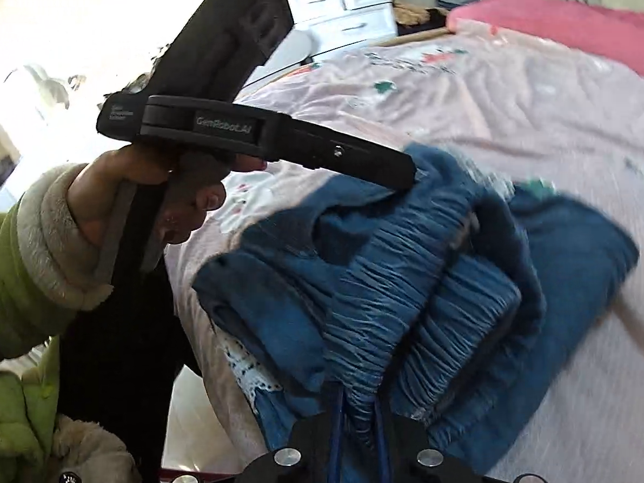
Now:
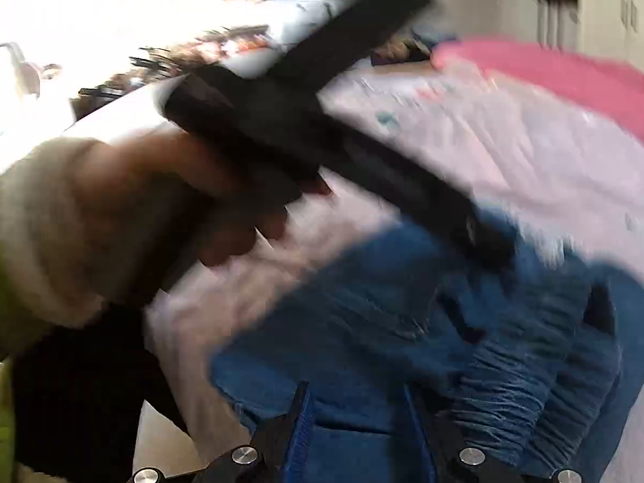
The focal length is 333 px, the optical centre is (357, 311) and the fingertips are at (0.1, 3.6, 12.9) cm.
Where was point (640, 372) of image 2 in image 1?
[583, 311]
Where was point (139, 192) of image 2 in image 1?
[110, 197]
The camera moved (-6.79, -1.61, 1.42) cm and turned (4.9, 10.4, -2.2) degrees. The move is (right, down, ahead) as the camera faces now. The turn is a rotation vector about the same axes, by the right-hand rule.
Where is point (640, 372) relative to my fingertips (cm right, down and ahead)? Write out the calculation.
In image 1: (583, 311)
Lens distortion: too large to triangulate
Depth by eye ~ 12.5 cm
Right of the camera ~ 14.9 cm
Down from the camera ~ 3.2 cm
From the fingertips = (right, down, depth) - fingertips = (14.9, 3.2, 12.5) - (0.1, 3.6, 12.9) = (14.8, -0.4, -0.4) cm
Between the fingers? no
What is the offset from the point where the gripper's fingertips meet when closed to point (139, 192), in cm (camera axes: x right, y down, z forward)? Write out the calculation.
In image 1: (110, 197)
Lens distortion: too large to triangulate
Depth by eye ~ 12.1 cm
Right of the camera ~ -10.0 cm
Down from the camera ~ -5.5 cm
From the fingertips = (right, down, depth) - fingertips = (-10.0, -5.5, 12.1) - (0.1, 3.6, 12.9) = (-10.1, -9.1, -0.8) cm
Between the fingers? no
